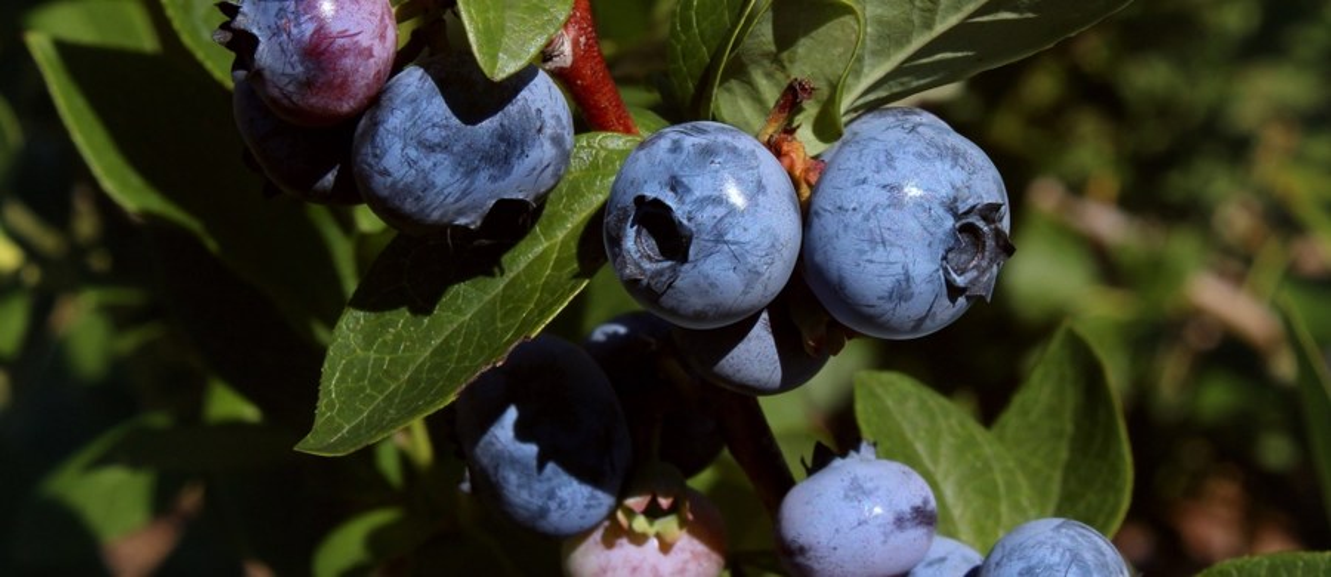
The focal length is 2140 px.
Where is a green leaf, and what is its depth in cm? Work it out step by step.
Position in the image: (457, 308)
Opposite edges: (297, 447), (635, 142)
Span in the image = √((635 − 297)² + (447 − 142)²) = 455 px
Actual span ≈ 3.3 cm
Depth = focal length × actual span ÷ span in the image = 2140 × 3.3 ÷ 455 = 15.5 cm
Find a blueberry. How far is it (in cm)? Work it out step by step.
Position in the image: (904, 227)
Opposite edges: (886, 336), (925, 111)
Span in the image = √((925 − 886)² + (336 − 111)²) = 228 px
Actual span ≈ 1.5 cm
Depth = focal length × actual span ÷ span in the image = 2140 × 1.5 ÷ 228 = 14.1 cm
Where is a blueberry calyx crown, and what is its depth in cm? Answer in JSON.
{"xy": [657, 244], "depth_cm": 14.5}
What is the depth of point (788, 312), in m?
0.155
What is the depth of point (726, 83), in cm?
16.0
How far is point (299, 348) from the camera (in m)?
0.214
